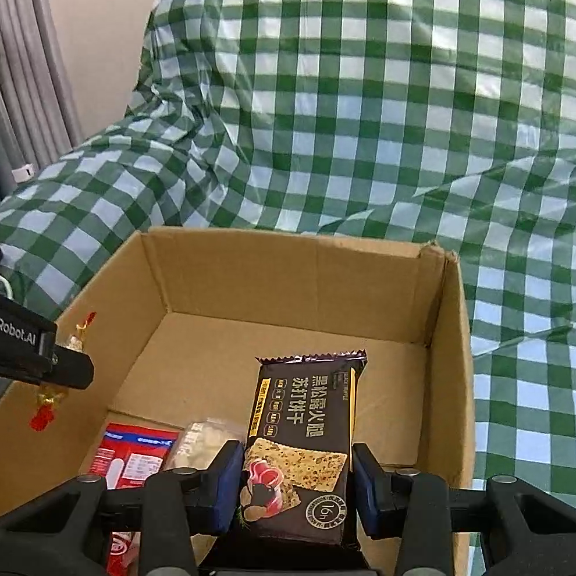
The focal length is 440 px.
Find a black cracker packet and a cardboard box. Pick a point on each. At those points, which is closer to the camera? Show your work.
Black cracker packet: pixel (296, 463), depth ≈ 12.4 cm
Cardboard box: pixel (189, 305), depth ≈ 41.5 cm
Depths: 12.4 < 41.5
Closer to the camera: black cracker packet
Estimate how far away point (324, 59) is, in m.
0.480
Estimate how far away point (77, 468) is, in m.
0.304
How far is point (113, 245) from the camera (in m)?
0.418
